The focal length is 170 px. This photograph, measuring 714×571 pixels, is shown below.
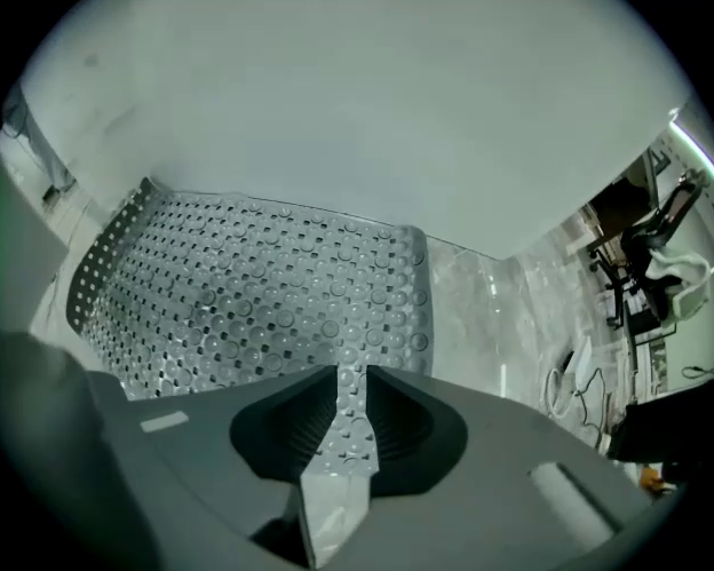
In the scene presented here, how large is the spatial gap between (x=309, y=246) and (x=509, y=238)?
1.206 ft

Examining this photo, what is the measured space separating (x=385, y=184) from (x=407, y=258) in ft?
0.37

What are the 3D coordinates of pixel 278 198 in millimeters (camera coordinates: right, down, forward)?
(-134, -149, 263)

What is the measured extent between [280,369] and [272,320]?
5.8 centimetres

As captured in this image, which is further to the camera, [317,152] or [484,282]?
[484,282]

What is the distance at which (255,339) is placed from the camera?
0.19 m

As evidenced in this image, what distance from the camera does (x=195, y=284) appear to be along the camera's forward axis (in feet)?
0.62

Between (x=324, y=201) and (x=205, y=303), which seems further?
(x=324, y=201)

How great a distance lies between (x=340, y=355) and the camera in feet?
0.66

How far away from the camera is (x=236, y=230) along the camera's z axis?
9.01 inches

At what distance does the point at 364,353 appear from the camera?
0.670ft

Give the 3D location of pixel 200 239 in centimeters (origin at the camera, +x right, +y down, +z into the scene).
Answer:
(-24.5, -7.1, 21.2)

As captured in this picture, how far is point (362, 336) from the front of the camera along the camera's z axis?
211 millimetres

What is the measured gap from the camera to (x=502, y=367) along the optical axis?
0.783ft

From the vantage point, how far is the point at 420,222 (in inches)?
11.07

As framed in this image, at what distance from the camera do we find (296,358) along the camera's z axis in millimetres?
190

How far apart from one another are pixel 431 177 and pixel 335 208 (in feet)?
0.52

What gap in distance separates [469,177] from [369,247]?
0.571 feet

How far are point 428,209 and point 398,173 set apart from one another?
81mm

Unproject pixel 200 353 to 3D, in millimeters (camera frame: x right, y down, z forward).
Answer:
(-194, 85, 165)
